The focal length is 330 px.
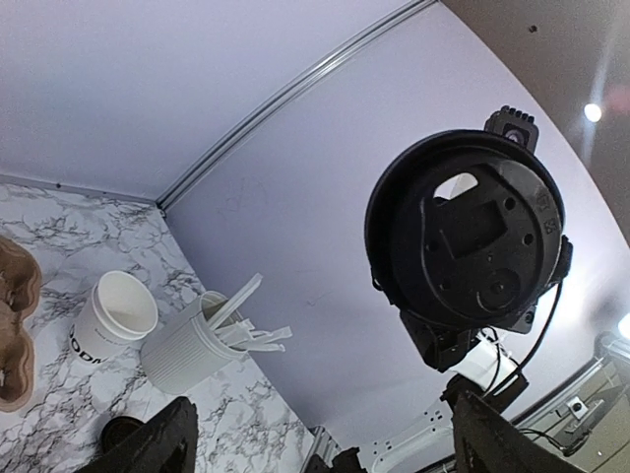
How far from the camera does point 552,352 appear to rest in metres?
0.650

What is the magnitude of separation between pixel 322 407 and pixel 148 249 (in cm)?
56.1

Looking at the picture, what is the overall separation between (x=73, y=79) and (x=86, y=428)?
484 mm

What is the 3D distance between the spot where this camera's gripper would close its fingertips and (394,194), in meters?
0.078

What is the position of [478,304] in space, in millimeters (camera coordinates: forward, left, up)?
(121, -63, -25)

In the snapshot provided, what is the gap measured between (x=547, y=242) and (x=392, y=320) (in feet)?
2.160

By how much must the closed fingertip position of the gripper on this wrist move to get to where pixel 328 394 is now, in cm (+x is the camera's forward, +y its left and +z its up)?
(67.6, -1.7, -32.2)

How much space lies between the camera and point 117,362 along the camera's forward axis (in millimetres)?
404

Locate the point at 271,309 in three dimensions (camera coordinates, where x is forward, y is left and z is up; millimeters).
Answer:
(799, 122, -163)

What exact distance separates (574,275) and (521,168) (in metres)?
0.771

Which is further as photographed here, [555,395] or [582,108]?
[582,108]

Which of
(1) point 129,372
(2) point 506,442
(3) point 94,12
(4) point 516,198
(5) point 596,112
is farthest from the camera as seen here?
(5) point 596,112

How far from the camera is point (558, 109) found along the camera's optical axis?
162.2 centimetres

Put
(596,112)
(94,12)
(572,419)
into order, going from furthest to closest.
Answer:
(596,112), (572,419), (94,12)

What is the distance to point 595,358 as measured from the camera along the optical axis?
61.2 cm

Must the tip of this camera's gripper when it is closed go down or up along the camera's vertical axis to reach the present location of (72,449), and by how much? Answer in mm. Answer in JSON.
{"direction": "down", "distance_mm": 182}

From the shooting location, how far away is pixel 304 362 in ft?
2.560

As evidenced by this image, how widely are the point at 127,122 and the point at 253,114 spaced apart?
337 millimetres

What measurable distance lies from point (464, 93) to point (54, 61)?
2.719 feet

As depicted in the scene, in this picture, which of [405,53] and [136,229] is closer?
[136,229]

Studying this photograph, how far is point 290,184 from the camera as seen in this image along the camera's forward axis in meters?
0.793

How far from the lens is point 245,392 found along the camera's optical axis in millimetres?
619

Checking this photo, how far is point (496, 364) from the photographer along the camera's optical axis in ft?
1.186

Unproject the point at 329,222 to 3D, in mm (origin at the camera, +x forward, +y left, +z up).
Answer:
(772, -19, 49)

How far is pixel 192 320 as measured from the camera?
423 mm

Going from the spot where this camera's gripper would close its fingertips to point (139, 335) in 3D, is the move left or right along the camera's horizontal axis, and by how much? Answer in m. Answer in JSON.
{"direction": "left", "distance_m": 0.211}

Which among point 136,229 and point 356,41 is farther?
point 356,41
